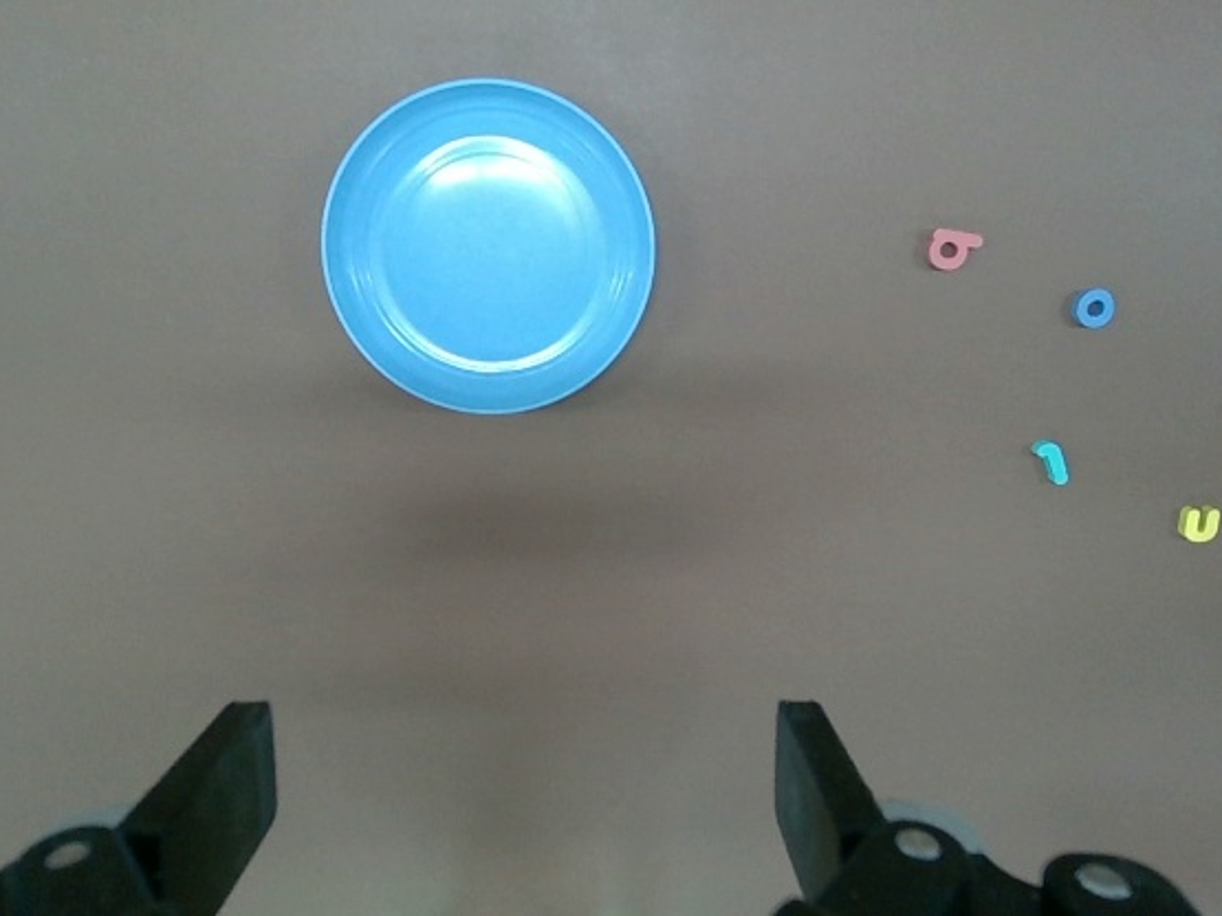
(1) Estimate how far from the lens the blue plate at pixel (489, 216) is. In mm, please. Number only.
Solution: 519
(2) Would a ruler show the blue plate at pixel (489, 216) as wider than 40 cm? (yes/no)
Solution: no
